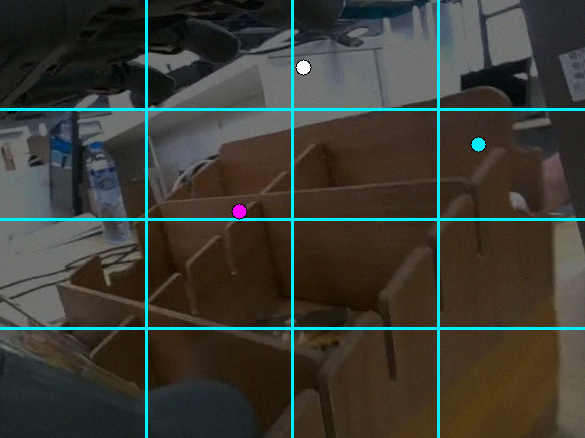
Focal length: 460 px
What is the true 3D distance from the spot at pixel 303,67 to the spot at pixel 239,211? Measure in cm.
36.3 centimetres.

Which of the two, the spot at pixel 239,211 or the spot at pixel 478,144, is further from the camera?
The spot at pixel 239,211.

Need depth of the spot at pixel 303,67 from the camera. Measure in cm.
55.3 centimetres.

